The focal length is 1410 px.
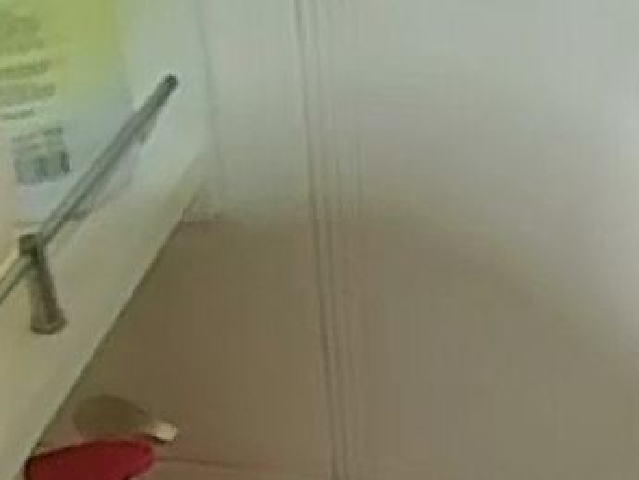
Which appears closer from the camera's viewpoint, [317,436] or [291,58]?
[291,58]

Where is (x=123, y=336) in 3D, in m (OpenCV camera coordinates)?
(-0.089, 0.044, 0.640)

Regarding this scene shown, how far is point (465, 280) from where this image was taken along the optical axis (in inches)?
23.93

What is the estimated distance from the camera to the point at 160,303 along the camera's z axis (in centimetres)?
63.3

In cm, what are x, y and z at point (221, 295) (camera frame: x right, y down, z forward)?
(-4.4, 2.5, 62.8)

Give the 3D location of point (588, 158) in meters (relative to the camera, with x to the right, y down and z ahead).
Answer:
(0.103, -0.031, 0.543)

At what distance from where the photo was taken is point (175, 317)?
636 millimetres

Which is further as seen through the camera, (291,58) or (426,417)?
(426,417)

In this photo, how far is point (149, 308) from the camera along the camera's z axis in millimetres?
634

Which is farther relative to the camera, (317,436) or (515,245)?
(317,436)

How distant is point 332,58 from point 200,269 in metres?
0.11

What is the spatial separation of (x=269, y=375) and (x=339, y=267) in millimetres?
65

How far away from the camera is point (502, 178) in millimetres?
561

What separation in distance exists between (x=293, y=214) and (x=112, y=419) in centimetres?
11.9

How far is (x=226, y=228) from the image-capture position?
0.61 m

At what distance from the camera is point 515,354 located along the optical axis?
0.62 meters

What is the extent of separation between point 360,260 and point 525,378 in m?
0.09

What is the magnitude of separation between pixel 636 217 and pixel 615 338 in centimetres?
6.7

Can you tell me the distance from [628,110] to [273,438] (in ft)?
0.78

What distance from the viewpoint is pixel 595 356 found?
618mm

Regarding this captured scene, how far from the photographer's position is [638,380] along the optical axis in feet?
2.04
